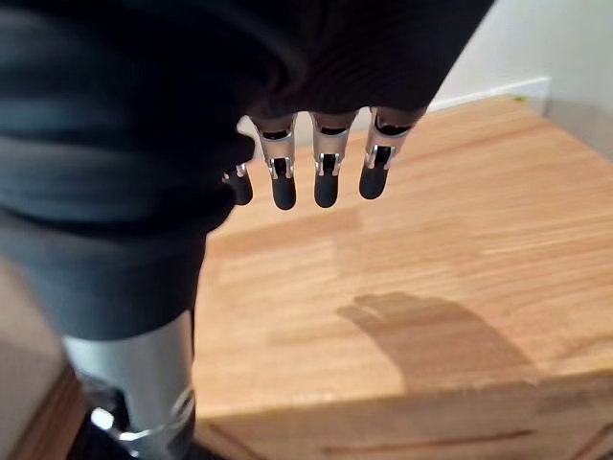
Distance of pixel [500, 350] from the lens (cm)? 19.8
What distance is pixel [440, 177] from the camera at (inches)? 12.7
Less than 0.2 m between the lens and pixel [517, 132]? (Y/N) N
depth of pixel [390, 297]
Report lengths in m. 0.239
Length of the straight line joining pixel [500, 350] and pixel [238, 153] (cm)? 21.8
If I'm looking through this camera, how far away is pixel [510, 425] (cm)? 22.3
